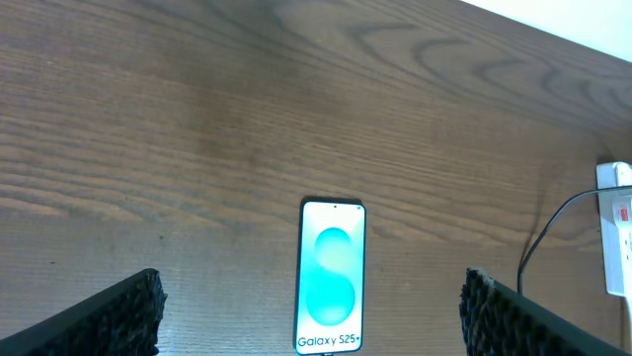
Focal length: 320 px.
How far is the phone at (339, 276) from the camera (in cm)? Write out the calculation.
Actual size ≈ 7.4 cm
Edges: (297, 275), (363, 278)
Size in the image = √((363 − 297)² + (278 − 275)²) = 66 px
Depth = focal length × actual size ÷ size in the image = 320 × 7.4 ÷ 66 = 35.9 cm
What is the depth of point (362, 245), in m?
0.358
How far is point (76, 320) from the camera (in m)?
0.063
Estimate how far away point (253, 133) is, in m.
0.341
